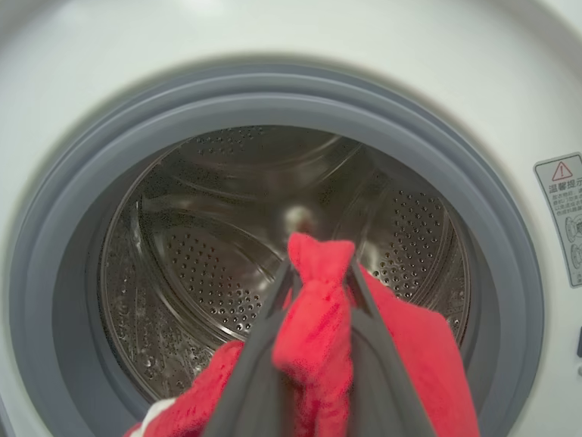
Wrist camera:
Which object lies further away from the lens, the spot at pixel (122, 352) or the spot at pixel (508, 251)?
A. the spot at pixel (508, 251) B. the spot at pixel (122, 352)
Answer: B
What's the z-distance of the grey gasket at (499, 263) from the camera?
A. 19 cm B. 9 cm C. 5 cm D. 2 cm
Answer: A
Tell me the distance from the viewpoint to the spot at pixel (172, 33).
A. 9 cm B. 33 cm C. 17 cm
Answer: C
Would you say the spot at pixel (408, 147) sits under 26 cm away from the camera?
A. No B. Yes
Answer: B
